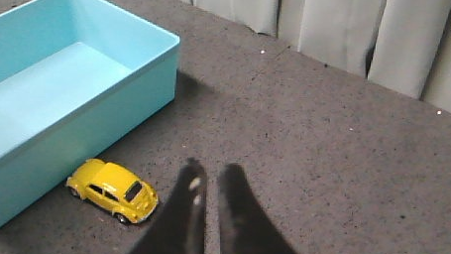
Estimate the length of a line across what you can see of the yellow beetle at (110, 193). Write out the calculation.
Physical size ~ 4.7 cm
Edge pixels: (103, 207), (125, 169)
Size in pixels = sqrt((125 - 103)**2 + (207 - 169)**2) = 44 px
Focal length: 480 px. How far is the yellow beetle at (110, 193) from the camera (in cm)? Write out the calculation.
Distance from the camera = focal length * physical size / size in pixels = 480 * 4.7 / 44 = 51.3 cm
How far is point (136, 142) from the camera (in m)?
0.627
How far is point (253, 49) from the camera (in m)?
0.789
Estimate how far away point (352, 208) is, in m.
0.550
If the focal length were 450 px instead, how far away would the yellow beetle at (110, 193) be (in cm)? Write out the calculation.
Distance from the camera = focal length * physical size / size in pixels = 450 * 4.7 / 44 = 48.1 cm
